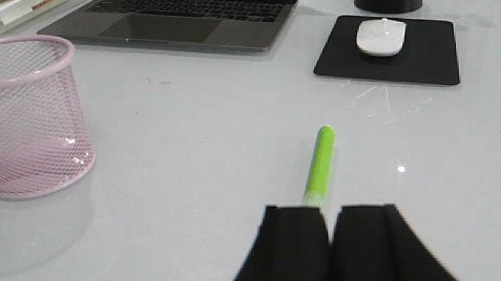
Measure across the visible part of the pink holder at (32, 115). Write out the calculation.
True size ~ 12.8 cm
Edge pixels: (42, 36), (42, 196)
Size in pixels = 196 - 36 = 160 px
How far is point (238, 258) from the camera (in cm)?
34.2
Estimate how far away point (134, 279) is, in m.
0.326
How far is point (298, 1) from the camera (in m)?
0.820
